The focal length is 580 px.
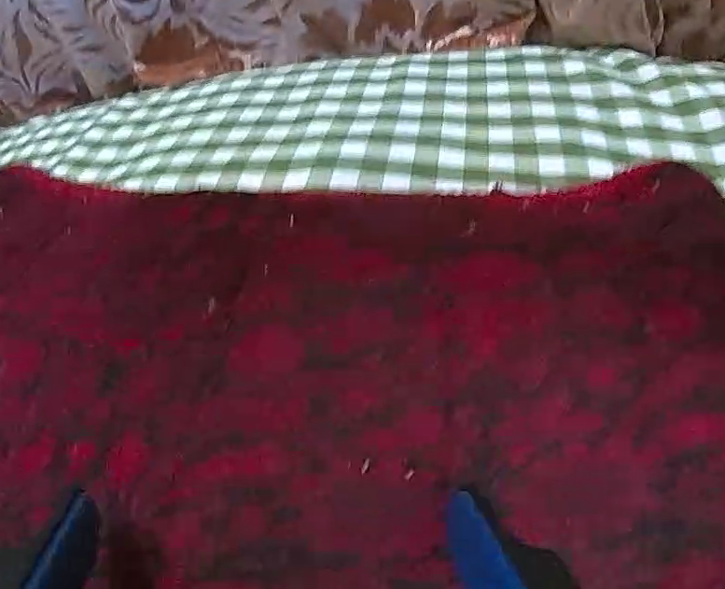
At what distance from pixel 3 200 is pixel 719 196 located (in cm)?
32.2

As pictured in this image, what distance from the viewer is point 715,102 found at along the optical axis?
32.0cm

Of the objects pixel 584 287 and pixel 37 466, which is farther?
pixel 584 287

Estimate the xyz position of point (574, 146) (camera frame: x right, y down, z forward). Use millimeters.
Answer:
(126, -88, 317)

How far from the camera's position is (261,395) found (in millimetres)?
142

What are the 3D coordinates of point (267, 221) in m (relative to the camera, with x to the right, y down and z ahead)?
(-0.032, -0.025, 0.192)

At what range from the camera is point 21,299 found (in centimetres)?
18.9

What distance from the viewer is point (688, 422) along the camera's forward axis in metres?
0.123

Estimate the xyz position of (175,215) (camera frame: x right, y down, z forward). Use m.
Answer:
(-0.069, -0.031, 0.207)

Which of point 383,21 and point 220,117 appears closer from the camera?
point 220,117

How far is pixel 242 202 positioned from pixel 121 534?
126 mm

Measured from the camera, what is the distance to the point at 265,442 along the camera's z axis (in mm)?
134

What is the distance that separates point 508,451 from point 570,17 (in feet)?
1.275

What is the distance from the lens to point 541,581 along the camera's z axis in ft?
0.259

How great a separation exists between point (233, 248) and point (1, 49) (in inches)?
19.91

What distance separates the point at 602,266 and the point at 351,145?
8.40 inches

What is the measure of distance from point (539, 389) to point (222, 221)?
0.121m

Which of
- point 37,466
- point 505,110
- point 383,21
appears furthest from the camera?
point 383,21

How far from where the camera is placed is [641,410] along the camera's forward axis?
128 mm

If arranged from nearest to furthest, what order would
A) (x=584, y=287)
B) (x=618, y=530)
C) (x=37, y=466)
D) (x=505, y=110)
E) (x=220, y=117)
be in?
(x=618, y=530) < (x=37, y=466) < (x=584, y=287) < (x=505, y=110) < (x=220, y=117)

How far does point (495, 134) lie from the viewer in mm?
336

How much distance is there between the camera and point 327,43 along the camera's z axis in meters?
0.483

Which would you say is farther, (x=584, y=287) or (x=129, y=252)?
(x=129, y=252)
